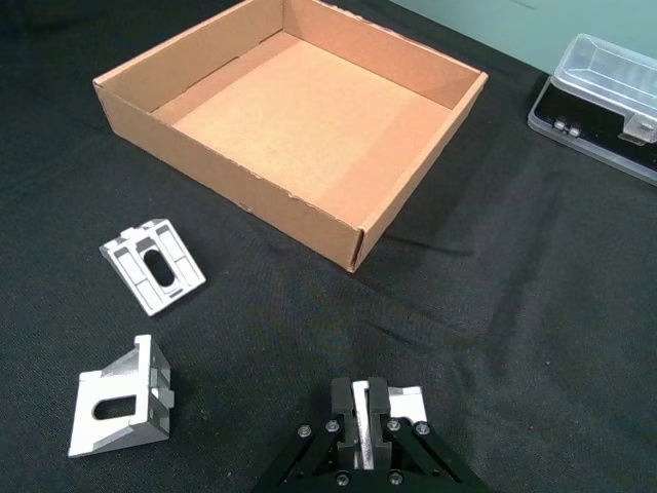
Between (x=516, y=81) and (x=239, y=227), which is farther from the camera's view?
(x=516, y=81)

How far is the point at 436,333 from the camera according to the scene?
0.755ft

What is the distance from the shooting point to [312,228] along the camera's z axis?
23.5cm

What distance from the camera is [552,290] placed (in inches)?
10.15

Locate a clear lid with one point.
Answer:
(607, 92)

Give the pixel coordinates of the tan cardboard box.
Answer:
(297, 114)

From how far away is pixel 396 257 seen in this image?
25.6cm

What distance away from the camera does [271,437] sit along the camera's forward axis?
189 millimetres

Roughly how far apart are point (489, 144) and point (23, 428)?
0.352 metres

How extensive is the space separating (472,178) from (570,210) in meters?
0.076

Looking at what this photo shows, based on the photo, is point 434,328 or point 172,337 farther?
point 434,328

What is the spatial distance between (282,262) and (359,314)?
5.5 centimetres

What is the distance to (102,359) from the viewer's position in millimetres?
198

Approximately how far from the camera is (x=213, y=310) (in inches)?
8.67

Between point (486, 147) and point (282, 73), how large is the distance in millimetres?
183

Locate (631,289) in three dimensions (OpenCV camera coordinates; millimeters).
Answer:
(203, 28, 267)

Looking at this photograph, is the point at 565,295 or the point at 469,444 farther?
the point at 565,295

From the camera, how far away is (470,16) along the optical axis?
671 millimetres

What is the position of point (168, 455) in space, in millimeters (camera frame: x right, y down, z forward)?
(-71, 93, 179)
